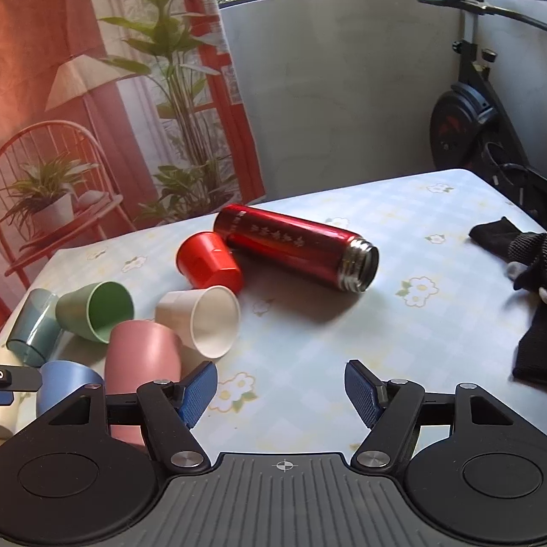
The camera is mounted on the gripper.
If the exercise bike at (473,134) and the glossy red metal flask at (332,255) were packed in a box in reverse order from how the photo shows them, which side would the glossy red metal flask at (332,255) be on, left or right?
right
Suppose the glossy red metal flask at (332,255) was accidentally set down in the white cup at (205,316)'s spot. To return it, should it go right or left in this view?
right
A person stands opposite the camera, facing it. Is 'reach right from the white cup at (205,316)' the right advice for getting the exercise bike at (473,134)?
no
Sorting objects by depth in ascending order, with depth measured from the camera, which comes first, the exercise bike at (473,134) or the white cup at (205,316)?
the white cup
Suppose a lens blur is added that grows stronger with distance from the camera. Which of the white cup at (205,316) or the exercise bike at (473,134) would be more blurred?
the exercise bike
